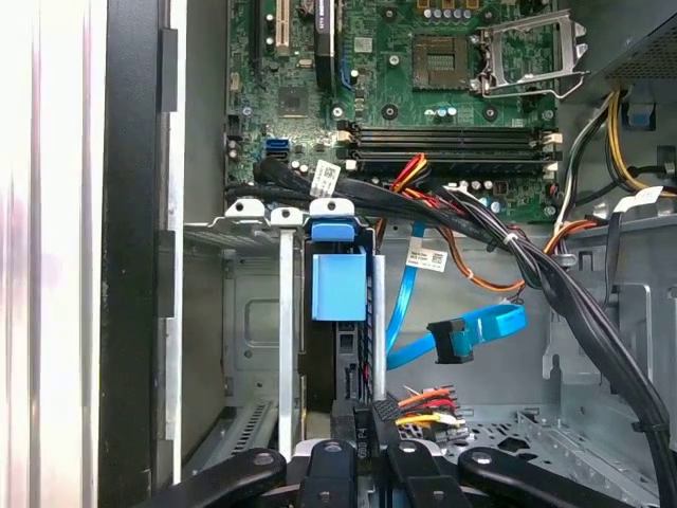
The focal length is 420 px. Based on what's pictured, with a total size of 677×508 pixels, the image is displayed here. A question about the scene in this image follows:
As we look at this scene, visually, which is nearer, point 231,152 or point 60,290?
point 231,152

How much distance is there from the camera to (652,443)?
18.9cm

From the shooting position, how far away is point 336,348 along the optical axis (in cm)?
17.0

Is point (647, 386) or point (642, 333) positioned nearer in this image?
point (647, 386)

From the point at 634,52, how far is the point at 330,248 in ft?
0.764

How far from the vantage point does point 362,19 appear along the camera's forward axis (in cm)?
31.4

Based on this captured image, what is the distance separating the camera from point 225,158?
1.001ft

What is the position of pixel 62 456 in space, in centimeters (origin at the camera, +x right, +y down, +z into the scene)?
(-21.0, 15.2, 31.9)

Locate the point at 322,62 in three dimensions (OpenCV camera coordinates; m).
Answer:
(-0.008, -0.119, 0.253)

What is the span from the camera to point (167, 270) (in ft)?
0.501

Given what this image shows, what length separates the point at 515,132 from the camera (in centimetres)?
30.4

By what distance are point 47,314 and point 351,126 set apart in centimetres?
27.2

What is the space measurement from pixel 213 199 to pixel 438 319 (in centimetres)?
18.4

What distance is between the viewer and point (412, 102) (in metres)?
0.312

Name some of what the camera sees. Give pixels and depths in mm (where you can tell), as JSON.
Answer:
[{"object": "disk", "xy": [339, 287], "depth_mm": 165}, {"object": "drive cage", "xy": [255, 319], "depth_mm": 318}, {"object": "light blue cable", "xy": [465, 331]}]

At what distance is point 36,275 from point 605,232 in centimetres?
40.1

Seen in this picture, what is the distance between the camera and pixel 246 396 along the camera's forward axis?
0.316 metres

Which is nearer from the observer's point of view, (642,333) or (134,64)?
(134,64)
